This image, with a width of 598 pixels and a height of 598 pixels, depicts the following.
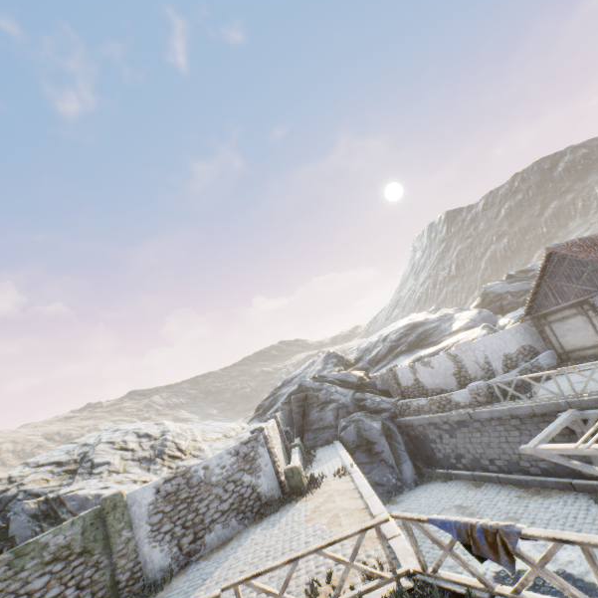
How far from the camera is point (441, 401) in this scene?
691 inches

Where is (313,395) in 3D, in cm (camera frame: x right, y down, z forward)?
(113, 736, 2382)

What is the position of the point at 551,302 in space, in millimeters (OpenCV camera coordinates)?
(13487, 272, 16874)

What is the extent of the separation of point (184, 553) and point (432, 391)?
49.1 feet

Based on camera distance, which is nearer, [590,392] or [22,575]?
[22,575]

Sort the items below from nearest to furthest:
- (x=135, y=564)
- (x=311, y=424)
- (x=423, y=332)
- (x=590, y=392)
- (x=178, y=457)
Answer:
(x=135, y=564), (x=590, y=392), (x=178, y=457), (x=311, y=424), (x=423, y=332)

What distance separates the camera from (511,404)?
1396 centimetres

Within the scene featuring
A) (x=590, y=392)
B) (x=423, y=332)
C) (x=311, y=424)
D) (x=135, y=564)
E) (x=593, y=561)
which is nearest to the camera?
(x=593, y=561)

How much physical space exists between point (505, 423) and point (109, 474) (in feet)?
64.1

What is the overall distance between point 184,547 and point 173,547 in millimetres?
377

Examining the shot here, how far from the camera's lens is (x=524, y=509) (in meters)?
12.1

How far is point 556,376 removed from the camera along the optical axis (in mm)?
15732

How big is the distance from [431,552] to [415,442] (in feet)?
26.2

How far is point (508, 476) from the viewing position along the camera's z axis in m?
14.2

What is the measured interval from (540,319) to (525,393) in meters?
5.15

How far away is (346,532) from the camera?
20.1 ft

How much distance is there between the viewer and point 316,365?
3158cm

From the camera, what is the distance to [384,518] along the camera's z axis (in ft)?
20.1

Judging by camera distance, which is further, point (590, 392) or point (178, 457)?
point (178, 457)

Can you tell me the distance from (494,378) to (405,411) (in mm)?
5960

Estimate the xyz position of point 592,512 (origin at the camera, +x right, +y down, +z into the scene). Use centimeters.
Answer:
(996, 729, 1053)

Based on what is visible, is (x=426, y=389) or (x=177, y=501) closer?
(x=177, y=501)

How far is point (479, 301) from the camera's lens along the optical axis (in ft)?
125
